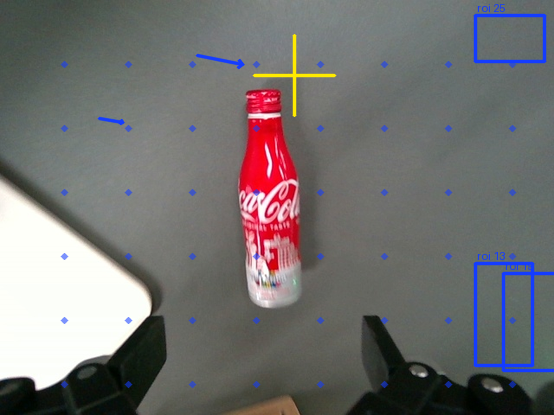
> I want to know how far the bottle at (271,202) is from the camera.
The bottle at (271,202) sits about 0.253 m away.
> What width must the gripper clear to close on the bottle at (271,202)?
Probably around 0.048 m.
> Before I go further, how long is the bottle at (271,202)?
About 0.178 m, I think.
